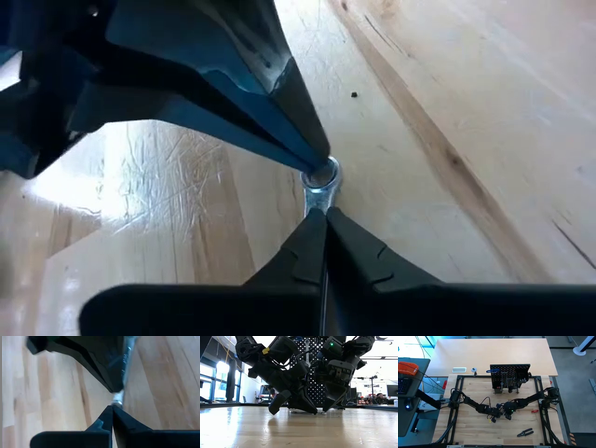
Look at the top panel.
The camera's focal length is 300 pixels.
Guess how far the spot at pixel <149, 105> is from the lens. Around 8.9cm.
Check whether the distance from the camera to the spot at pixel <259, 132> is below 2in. no
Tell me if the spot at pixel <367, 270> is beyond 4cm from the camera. yes
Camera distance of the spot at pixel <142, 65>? Somewhere near 8.2cm.
